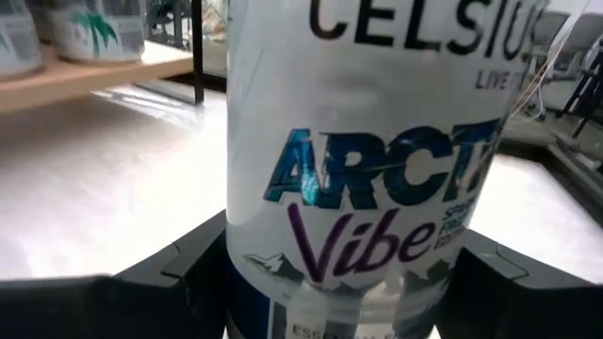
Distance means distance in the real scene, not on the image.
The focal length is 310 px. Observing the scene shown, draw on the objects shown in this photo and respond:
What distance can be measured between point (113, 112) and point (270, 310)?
0.873ft

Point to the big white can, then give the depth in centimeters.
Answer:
(363, 161), 5.2 centimeters

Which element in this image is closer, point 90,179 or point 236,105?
point 236,105

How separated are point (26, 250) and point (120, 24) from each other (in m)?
0.154

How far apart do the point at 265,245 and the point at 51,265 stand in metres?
0.121

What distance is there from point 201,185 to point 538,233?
215 mm

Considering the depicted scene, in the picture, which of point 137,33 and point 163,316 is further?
point 137,33

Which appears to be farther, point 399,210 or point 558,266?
point 558,266

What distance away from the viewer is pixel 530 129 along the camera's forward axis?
318 mm

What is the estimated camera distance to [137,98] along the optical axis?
11.71 inches

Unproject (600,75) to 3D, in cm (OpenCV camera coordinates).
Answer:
(303.4, -94.7, 306.8)

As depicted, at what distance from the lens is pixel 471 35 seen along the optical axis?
4.5cm

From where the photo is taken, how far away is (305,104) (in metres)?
0.051

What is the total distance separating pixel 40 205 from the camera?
0.157 m

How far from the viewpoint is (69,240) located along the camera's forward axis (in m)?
0.140

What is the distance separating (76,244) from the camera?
13.9cm

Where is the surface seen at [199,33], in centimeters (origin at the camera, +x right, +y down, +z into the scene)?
(-9.3, -12.4, 27.6)

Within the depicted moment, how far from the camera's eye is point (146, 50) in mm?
263
